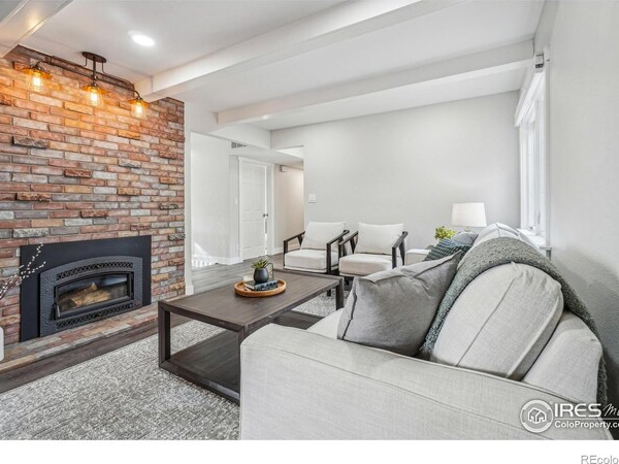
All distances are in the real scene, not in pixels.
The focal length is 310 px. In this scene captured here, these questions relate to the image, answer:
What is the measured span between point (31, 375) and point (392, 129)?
451 cm

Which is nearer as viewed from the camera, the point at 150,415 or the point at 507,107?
the point at 150,415

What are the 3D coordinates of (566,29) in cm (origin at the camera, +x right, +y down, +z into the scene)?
(131, -103, 154)

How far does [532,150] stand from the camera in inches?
128

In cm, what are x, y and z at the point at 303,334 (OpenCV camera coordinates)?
(-2, 33, 100)

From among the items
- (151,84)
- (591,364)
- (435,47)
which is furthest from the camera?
(151,84)

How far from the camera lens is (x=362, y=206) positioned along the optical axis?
468cm

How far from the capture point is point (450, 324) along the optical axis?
905 millimetres

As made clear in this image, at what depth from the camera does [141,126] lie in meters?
3.40

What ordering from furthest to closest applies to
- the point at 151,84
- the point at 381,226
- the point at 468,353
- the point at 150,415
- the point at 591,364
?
the point at 381,226
the point at 151,84
the point at 150,415
the point at 468,353
the point at 591,364

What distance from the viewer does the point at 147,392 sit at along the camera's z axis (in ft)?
5.74

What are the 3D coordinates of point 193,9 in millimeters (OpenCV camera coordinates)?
(-792, -1524, 2136)

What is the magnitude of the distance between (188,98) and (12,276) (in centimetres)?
253

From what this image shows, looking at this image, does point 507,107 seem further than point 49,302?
Yes

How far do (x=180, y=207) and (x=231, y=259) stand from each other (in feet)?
7.79

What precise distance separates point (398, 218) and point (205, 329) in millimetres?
2961

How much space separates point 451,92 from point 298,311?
10.3 feet

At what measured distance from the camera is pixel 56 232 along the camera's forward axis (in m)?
2.74

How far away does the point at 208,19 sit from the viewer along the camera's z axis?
2233 mm

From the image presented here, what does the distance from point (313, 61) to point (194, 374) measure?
274 cm

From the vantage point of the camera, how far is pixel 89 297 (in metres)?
2.97

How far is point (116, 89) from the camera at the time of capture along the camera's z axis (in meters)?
3.19
